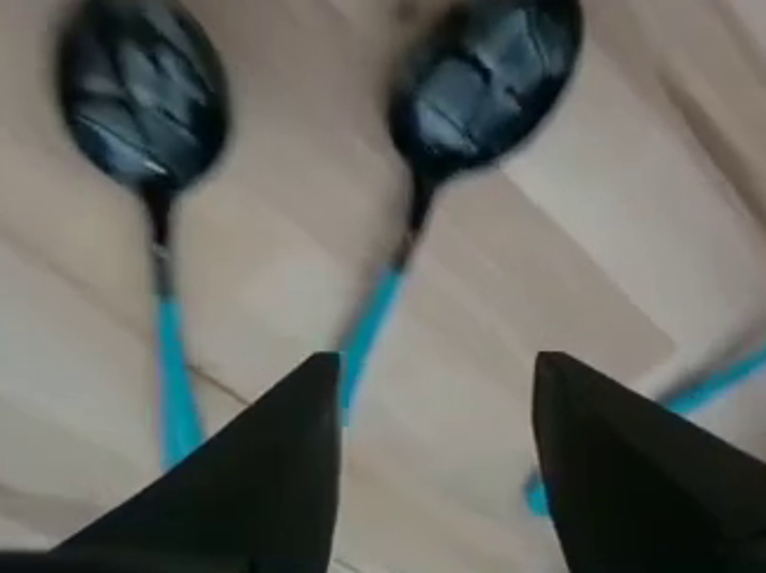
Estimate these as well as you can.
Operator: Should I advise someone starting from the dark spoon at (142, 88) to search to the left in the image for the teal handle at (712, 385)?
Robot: no
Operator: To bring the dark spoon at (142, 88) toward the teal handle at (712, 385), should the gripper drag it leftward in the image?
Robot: no
